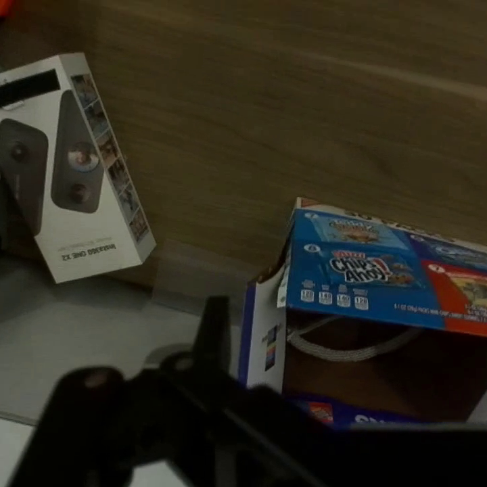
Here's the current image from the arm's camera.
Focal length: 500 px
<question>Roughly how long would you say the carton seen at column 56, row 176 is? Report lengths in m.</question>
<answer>~0.235 m</answer>
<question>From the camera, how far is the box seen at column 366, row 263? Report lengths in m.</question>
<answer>~0.443 m</answer>
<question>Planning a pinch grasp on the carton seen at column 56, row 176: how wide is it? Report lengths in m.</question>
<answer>~0.128 m</answer>
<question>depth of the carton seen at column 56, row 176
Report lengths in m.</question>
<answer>~0.543 m</answer>
